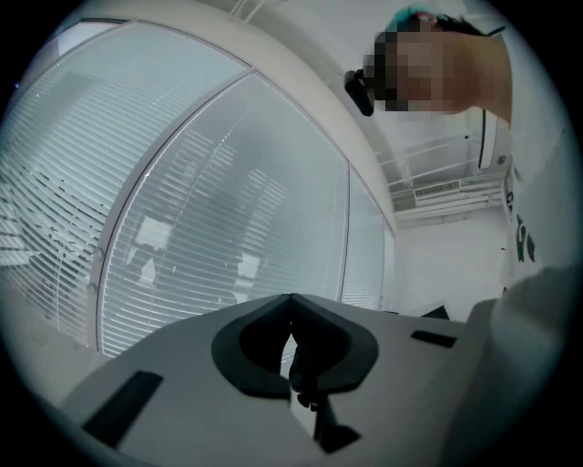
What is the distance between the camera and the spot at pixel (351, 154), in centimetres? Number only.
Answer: 131.3
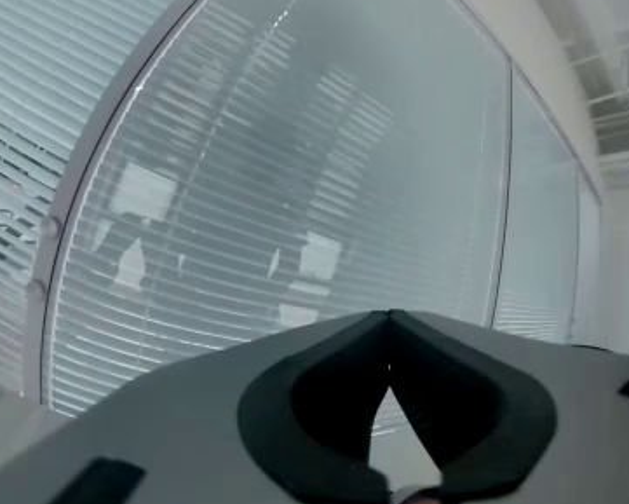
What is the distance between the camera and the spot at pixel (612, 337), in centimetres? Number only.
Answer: 149.2
